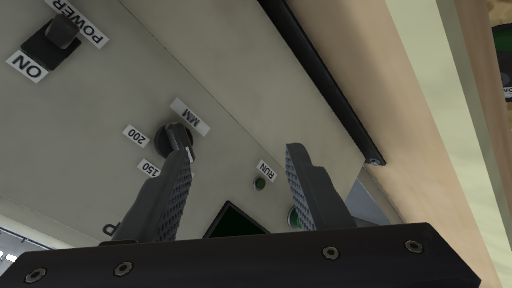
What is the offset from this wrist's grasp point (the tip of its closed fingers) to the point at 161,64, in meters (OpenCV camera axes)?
(-0.071, -0.079, 0.078)

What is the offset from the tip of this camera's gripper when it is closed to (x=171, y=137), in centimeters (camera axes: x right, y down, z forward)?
(-6.0, -1.6, 6.7)

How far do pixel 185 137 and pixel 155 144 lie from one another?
30 millimetres

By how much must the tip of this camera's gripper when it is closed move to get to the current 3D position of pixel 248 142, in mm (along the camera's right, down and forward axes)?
(2, -12, 141)

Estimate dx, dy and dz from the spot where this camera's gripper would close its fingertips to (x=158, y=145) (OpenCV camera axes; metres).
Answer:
(-0.072, -0.009, 0.072)

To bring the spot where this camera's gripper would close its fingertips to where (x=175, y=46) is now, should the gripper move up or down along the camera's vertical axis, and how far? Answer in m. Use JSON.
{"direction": "up", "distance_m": 0.098}

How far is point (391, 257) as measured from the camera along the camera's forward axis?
0.066 m

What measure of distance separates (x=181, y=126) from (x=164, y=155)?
34 mm

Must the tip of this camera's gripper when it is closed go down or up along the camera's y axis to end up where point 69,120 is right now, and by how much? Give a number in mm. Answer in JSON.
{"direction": "up", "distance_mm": 28}

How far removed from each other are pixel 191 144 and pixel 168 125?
30 millimetres

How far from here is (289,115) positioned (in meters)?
0.340

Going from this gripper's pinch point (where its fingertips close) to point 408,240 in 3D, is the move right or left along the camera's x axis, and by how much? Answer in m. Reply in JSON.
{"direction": "right", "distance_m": 0.049}

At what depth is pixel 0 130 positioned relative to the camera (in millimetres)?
182

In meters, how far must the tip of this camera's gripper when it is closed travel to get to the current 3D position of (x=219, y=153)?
0.123

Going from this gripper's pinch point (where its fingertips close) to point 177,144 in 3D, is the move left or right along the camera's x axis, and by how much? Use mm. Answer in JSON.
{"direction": "left", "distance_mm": 53}

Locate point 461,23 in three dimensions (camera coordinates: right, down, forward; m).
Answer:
(0.188, -0.111, 0.255)

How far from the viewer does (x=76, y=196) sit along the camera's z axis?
0.211m

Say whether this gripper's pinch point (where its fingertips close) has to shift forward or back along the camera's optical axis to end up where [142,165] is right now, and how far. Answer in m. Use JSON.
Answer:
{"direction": "forward", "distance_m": 0.074}

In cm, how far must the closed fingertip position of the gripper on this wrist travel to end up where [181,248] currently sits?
9.3

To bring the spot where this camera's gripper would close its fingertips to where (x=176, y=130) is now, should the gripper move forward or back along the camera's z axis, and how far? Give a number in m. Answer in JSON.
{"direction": "forward", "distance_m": 0.059}
